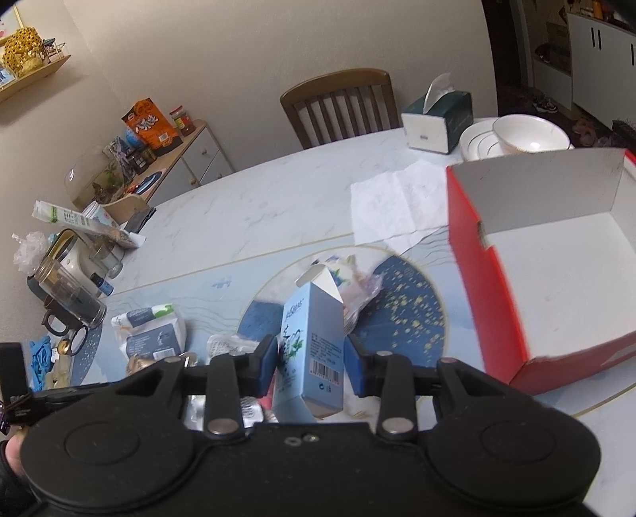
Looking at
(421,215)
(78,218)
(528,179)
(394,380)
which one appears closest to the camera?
(394,380)

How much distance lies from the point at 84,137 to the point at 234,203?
883 millimetres

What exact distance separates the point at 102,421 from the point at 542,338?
12.73 inches

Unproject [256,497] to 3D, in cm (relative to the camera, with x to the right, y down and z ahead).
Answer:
(-0.9, 3.7, 3.8)

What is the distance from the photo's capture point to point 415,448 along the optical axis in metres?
0.05

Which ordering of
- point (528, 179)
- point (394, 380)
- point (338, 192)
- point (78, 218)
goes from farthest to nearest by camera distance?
point (78, 218), point (338, 192), point (528, 179), point (394, 380)

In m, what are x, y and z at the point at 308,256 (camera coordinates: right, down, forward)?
(-0.005, -0.021, 0.407)

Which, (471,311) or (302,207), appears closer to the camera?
(471,311)

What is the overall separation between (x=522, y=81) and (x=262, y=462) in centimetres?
338.7

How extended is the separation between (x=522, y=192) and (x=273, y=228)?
1.208ft

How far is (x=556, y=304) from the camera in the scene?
0.761ft

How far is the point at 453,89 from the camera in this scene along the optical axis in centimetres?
44.8

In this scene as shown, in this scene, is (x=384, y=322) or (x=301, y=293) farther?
(x=384, y=322)

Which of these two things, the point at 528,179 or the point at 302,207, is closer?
the point at 528,179

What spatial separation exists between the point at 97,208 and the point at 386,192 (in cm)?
80.0

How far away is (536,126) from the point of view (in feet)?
0.97

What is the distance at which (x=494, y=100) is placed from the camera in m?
0.97

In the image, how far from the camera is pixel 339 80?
0.96 meters

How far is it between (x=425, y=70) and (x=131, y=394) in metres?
1.31

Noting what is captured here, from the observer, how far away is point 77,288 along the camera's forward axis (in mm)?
465

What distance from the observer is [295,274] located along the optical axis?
39.5cm

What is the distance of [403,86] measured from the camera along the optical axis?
1.00 m

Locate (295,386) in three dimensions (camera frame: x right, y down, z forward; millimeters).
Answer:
(-7, 47, 115)
